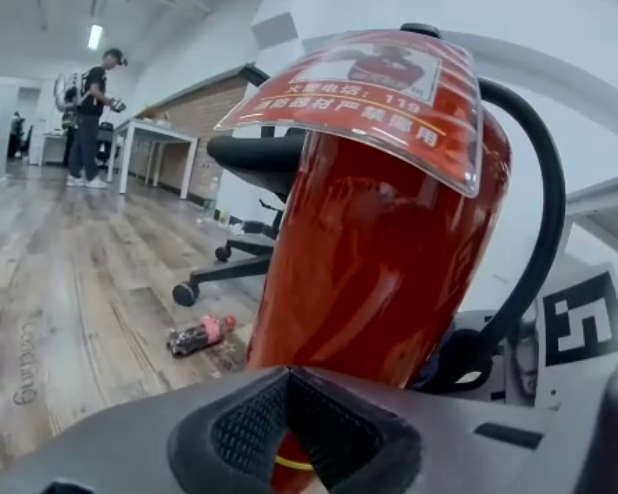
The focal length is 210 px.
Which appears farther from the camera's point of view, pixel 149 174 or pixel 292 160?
pixel 149 174

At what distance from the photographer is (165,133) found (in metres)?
1.786

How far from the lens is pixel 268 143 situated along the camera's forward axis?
14.72 inches

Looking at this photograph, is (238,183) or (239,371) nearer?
(239,371)

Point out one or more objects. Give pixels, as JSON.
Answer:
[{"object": "extinguisher", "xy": [385, 231]}]

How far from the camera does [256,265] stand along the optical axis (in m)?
0.583

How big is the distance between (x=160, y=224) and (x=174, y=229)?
0.416 feet

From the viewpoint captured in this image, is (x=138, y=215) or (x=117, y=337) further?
(x=138, y=215)

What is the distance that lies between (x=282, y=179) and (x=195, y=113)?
2719 millimetres

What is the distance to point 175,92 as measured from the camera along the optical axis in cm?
229.8

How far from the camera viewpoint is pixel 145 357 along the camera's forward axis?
0.283 m

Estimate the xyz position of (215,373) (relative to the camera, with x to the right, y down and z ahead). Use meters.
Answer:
(-0.168, 0.234, 0.320)

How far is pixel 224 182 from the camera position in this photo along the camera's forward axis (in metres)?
1.542

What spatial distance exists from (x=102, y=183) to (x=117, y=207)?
1143mm

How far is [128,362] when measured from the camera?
0.255 m

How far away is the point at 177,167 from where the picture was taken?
2384mm

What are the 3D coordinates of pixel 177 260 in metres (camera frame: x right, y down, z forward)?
(-0.506, 0.045, 0.711)

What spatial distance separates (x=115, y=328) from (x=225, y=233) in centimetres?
102.5
